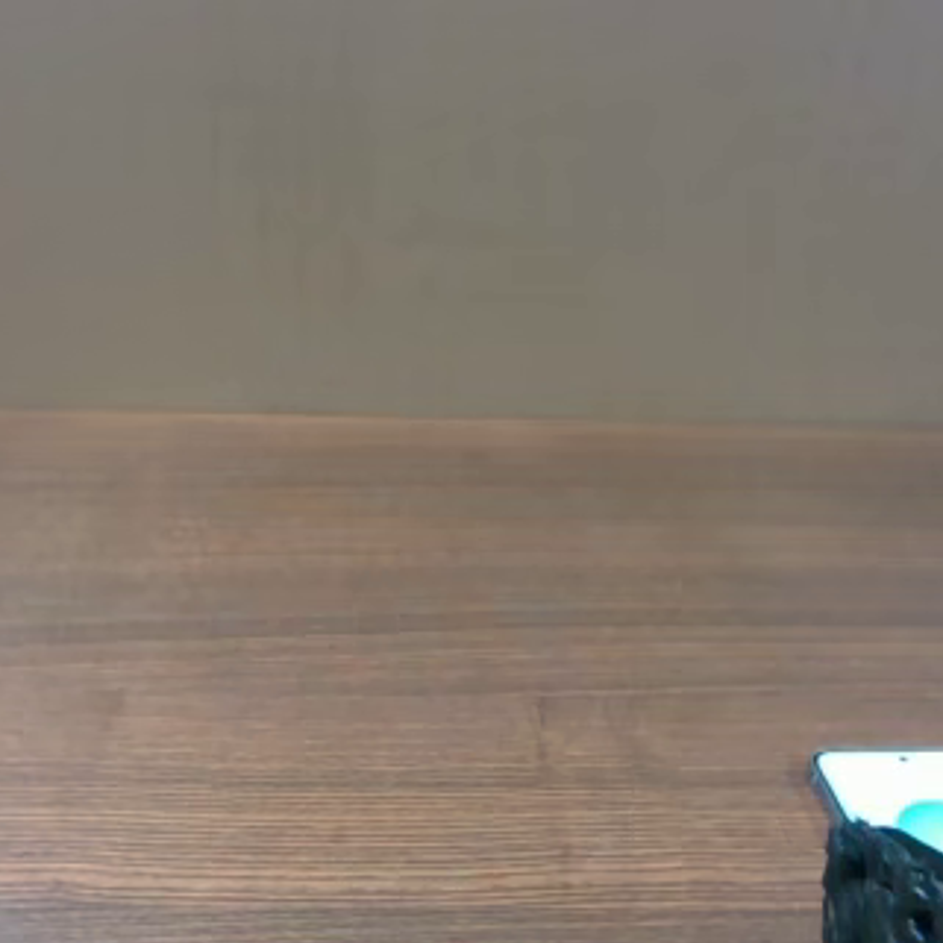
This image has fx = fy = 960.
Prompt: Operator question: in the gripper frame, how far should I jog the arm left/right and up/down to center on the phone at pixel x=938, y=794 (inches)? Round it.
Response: right by 8 in and down by 6 in

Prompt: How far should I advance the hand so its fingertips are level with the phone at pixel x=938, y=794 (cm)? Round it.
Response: roughly 19 cm

